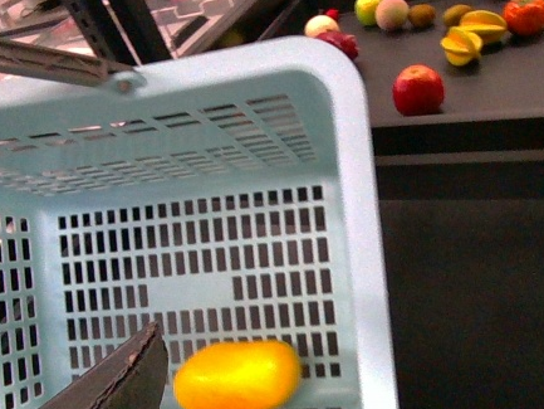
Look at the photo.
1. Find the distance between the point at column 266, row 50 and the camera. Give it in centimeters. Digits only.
25.5
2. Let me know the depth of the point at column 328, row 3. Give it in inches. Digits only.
56.7
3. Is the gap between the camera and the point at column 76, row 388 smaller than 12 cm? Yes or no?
Yes.
